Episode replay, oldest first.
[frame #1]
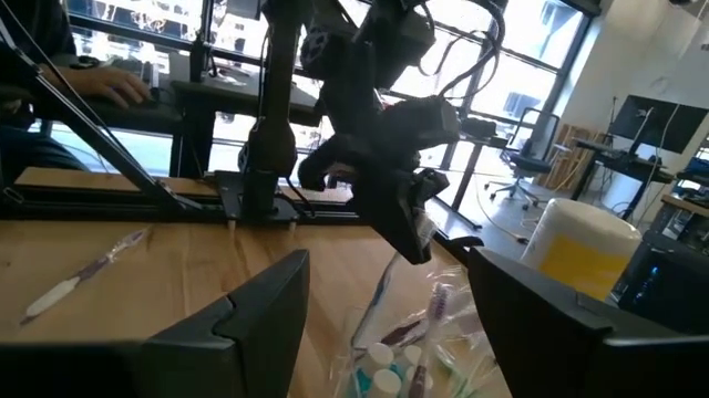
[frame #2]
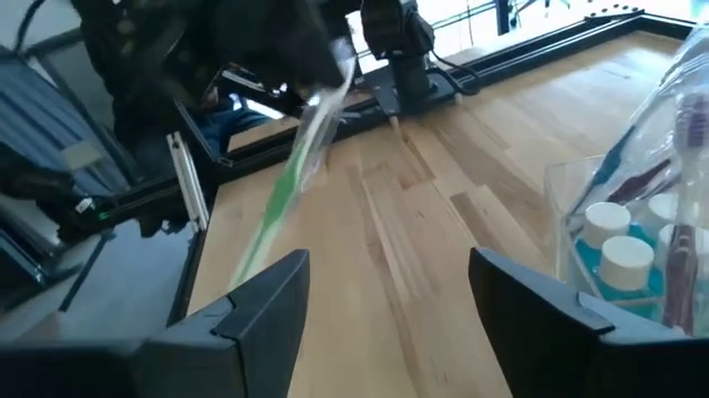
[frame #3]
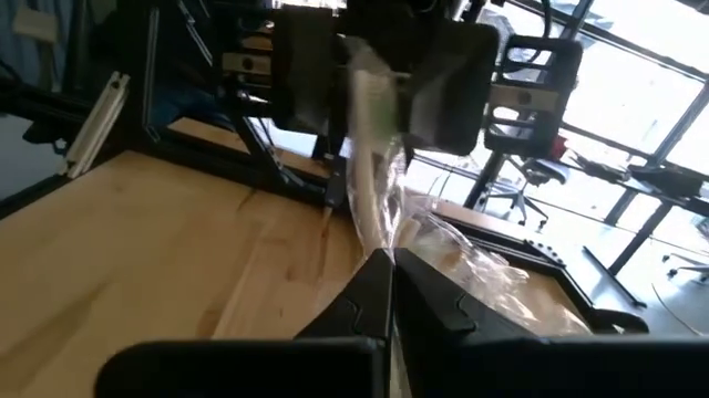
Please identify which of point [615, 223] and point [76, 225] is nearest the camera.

Point [76, 225]

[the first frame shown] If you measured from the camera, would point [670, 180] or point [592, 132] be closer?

Point [670, 180]

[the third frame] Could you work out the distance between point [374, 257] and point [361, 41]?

Approximately 0.12 m

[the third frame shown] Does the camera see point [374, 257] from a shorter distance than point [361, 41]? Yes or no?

Yes

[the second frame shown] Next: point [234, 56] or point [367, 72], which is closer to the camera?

Point [234, 56]

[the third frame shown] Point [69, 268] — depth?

Approximately 0.32 m

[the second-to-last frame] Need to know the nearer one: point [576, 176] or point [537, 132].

Point [576, 176]

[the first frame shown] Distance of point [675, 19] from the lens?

Approximately 4.40 m

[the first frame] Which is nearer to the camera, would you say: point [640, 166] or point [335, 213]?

Point [335, 213]

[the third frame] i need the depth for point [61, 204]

Approximately 0.38 m

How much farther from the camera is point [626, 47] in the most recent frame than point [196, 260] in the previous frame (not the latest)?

2.53 m

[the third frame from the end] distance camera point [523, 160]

Approximately 4.04 m

